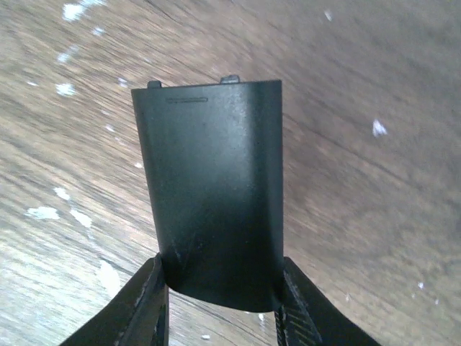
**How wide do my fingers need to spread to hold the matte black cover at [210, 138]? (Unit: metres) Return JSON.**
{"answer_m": 0.039}

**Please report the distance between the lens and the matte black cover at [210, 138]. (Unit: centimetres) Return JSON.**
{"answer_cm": 7.2}

